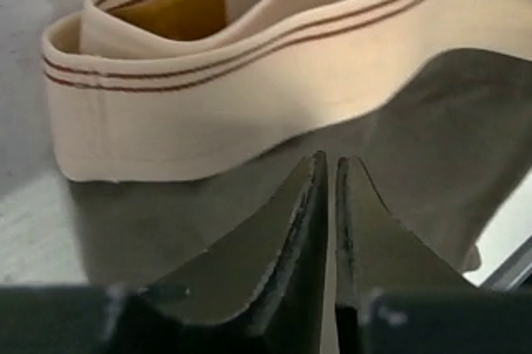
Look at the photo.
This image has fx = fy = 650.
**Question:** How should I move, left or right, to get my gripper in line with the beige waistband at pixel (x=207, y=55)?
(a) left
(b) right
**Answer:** (a) left

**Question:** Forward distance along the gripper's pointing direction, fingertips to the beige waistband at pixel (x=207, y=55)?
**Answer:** 0.7 centimetres.

